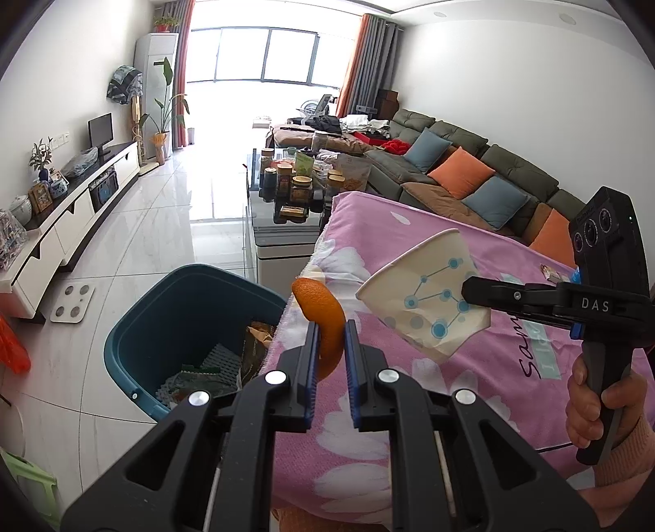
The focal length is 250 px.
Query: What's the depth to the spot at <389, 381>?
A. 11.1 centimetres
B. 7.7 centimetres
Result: B
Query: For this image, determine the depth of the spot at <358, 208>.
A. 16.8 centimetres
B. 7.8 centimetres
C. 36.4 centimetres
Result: C
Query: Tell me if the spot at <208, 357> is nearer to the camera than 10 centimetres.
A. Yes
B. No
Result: B
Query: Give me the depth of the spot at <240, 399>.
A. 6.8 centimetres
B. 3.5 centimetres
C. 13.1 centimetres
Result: A
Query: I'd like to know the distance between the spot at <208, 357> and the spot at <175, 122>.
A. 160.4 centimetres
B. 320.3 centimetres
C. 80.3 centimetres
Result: B
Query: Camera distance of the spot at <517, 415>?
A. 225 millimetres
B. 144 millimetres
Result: B
